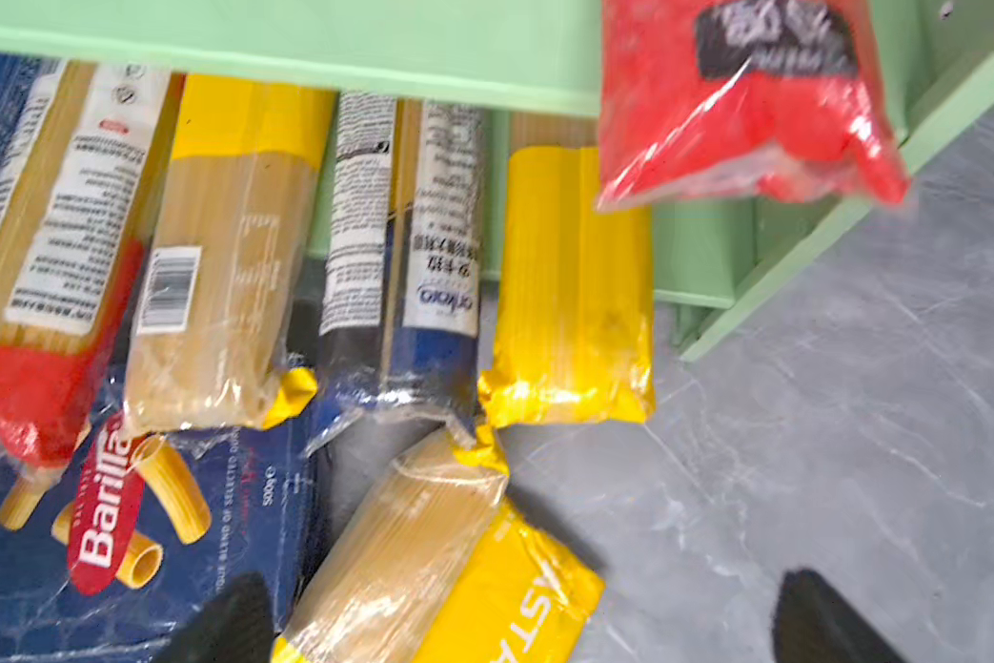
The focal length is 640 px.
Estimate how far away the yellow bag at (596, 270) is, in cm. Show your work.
Actual size ≈ 6.8 cm
Endpoints: (502, 271), (652, 270)
Size in the image = √((652 - 502)² + (271 - 270)²) = 150 px
Depth = focal length × actual size / size in the image = 640 × 6.8 / 150 = 29.0 cm
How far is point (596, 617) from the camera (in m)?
0.38
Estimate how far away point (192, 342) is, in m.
0.28
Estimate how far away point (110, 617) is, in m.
0.33
